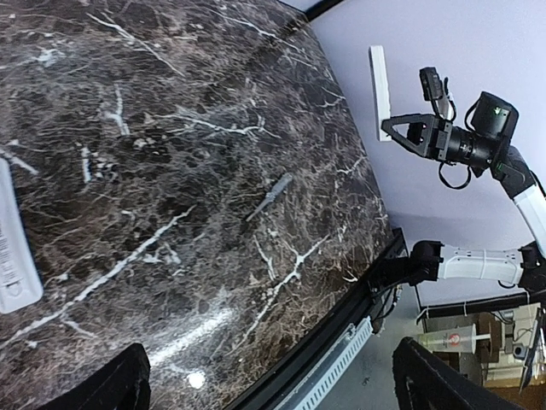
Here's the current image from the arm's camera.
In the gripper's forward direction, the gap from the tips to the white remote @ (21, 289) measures 7 centimetres.
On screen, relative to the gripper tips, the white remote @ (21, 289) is higher.
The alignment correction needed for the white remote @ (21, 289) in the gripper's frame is 20 centimetres left and 5 centimetres down.
